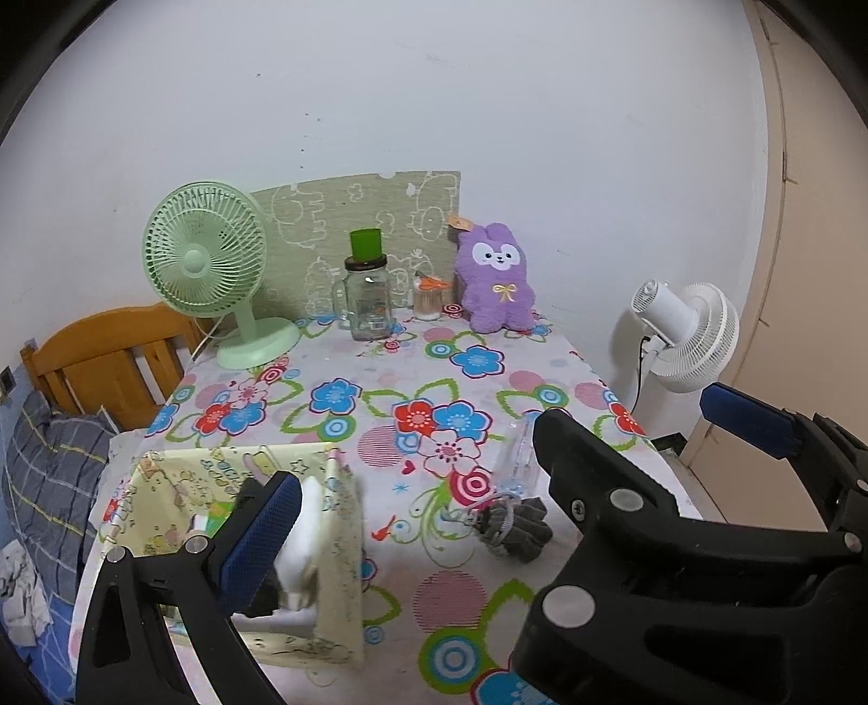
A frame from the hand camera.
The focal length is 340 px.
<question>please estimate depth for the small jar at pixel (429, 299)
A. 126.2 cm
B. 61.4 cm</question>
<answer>B</answer>
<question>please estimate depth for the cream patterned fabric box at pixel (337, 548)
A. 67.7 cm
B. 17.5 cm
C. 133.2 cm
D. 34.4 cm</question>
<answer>B</answer>
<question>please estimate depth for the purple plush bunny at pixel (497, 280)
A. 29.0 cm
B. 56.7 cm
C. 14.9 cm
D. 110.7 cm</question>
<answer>B</answer>
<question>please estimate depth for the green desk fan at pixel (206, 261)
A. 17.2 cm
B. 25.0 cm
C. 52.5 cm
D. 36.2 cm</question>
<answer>D</answer>
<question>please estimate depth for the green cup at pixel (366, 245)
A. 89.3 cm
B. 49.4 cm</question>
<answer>B</answer>
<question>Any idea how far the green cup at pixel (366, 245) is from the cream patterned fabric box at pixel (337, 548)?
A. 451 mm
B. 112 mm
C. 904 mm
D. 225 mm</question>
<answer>A</answer>
